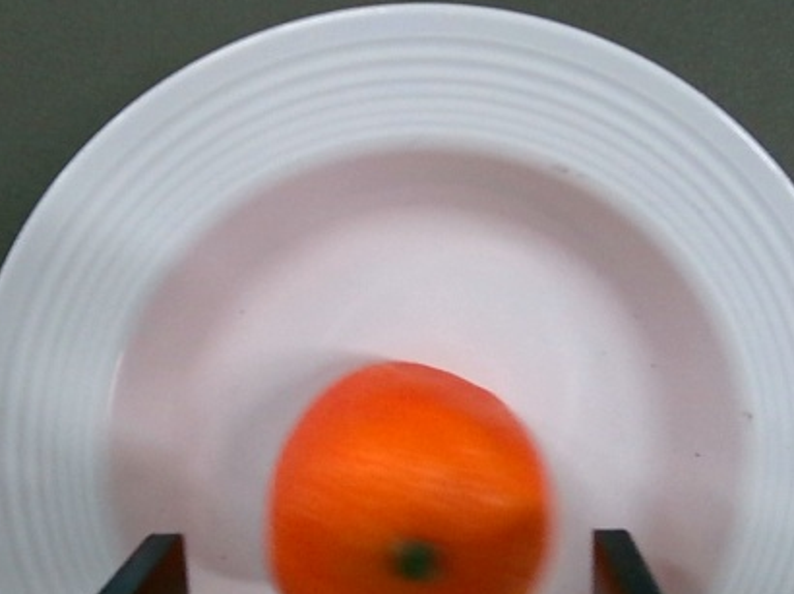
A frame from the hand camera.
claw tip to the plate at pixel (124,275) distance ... 99 mm.
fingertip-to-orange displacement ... Right 4 mm, up 22 mm and back 15 mm.
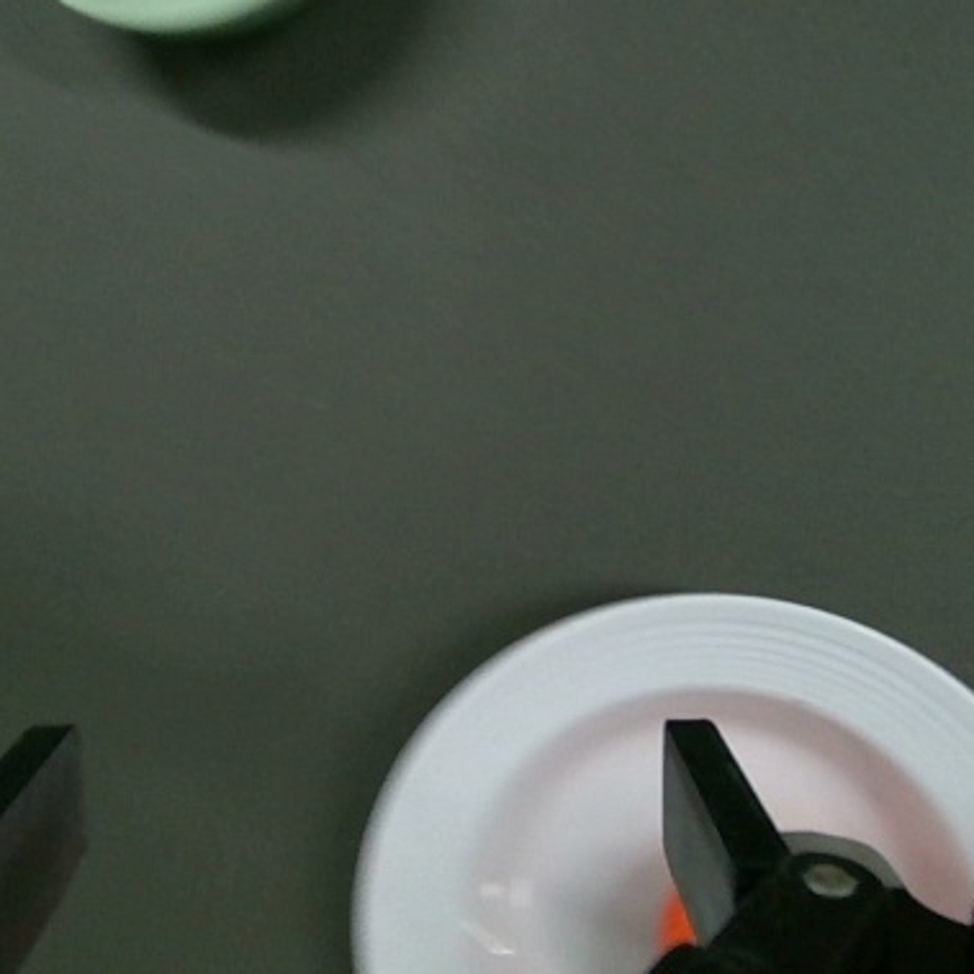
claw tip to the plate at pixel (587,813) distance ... 195 mm.
